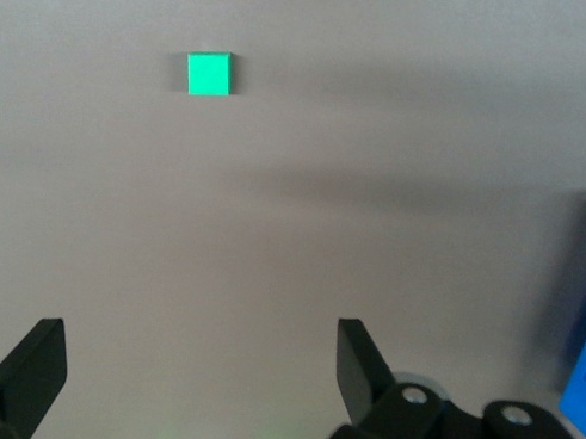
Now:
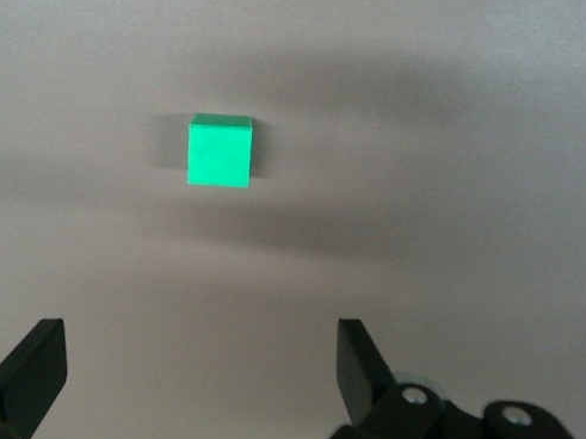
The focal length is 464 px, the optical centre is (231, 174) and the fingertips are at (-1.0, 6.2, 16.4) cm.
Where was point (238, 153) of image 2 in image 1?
[220, 71]
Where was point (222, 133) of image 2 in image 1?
[209, 58]
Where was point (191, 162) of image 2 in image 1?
[190, 80]
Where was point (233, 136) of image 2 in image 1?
[216, 60]
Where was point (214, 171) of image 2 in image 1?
[205, 84]
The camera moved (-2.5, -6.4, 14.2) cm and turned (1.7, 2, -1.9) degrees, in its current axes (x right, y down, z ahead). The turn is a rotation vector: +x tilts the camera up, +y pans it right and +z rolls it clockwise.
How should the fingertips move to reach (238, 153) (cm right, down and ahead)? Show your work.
In image 1: (220, 71)
Lens distortion: small
With the camera's turn undone = (220, 71) rotated by (-1.7, -2, 1.9) degrees = (207, 85)
Disparity in y = 85 - 153 = -68 px
Pixels from centre = 85 - 174 = -89 px
Depth = (focal length · move down - pixels from centre · move ahead) / disparity = (464 · (-6.4) - (-89) · 14.2) / (-68) = (-2969.6 - (-1263.8)) / (-68) = -1705.8 / (-68) = 25.1 cm
Right of the camera = (x - centre x) · depth / focal length = (238 - 231) · 25.1 / 464 = 0.4 cm
Down from the camera = (y - centre y) · depth / focal length = (153 - 174) · 25.1 / 464 = -1.1 cm
Offset = (right, down, depth) - fingertips = (0.4, -1.1, 25.1) - (-1.0, 6.2, 16.4) = (1.4, -7.3, 8.7) cm
Would the fingertips close on that exact spot? no
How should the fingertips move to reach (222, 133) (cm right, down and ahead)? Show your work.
In image 1: (209, 58)
Lens distortion: small
With the camera's turn undone = (209, 58) rotated by (-1.7, -2, 1.9) degrees = (197, 71)
Disparity in y = 71 - 133 = -62 px
Pixels from centre = 71 - 174 = -103 px
Depth = (focal length · move down - pixels from centre · move ahead) / disparity = (464 · (-6.4) - (-103) · 14.2) / (-62) = (-2969.6 - (-1462.6)) / (-62) = -1507 / (-62) = 24.3 cm
Right of the camera = (x - centre x) · depth / focal length = (222 - 231) · 24.3 / 464 = -0.5 cm
Down from the camera = (y - centre y) · depth / focal length = (133 - 174) · 24.3 / 464 = -2.1 cm
Offset = (right, down, depth) - fingertips = (-0.5, -2.1, 24.3) - (-1.0, 6.2, 16.4) = (0.5, -8.3, 7.9) cm
Would the fingertips close on that exact spot? no
